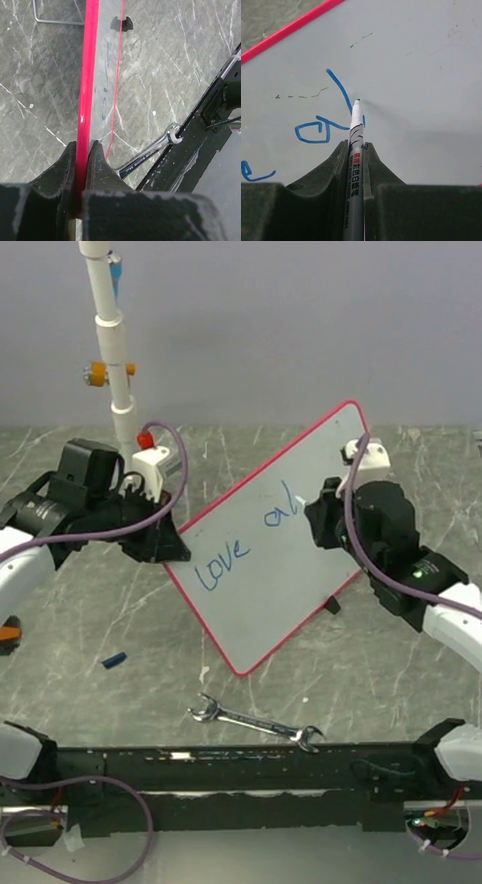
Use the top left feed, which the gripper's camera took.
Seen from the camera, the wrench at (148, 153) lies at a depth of forty-four centimetres.
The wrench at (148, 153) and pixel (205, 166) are seventeen centimetres apart.
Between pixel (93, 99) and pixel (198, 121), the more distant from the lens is pixel (198, 121).
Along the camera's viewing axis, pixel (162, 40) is forty-seven centimetres out.
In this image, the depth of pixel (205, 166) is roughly fifty-three centimetres.
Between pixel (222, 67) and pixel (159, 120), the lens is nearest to pixel (159, 120).
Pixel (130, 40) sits forty-two centimetres from the camera.
